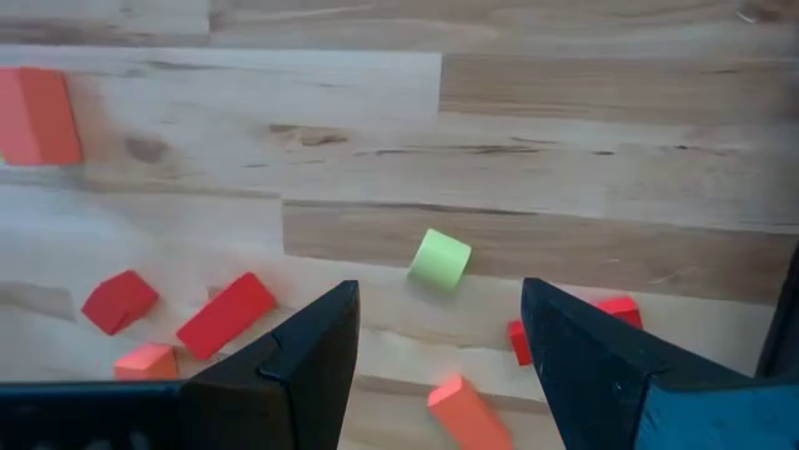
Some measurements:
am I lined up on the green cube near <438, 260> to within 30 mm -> no
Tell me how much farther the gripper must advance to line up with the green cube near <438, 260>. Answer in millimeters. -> 134
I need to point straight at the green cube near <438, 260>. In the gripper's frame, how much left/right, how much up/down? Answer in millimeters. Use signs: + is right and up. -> [10, -53]
